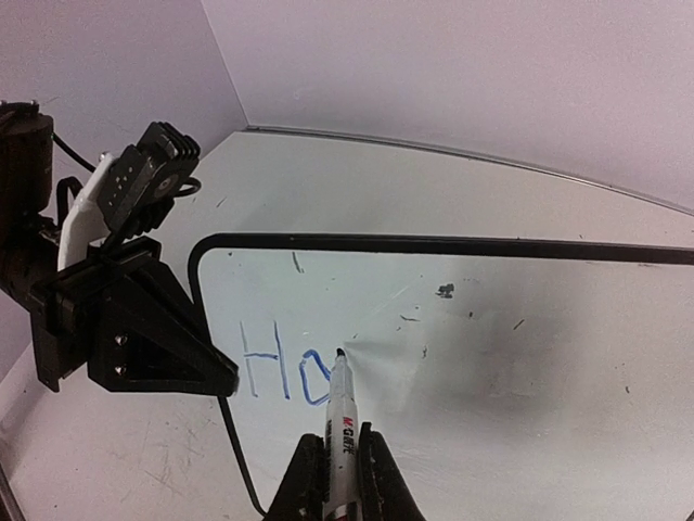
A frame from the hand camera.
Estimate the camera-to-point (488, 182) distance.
45.1 cm

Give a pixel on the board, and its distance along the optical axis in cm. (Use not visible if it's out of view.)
(510, 358), 12.6 cm

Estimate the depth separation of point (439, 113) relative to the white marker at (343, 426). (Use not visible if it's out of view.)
41.4 cm

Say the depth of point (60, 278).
14.3 cm

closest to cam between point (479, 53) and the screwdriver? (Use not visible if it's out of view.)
not visible

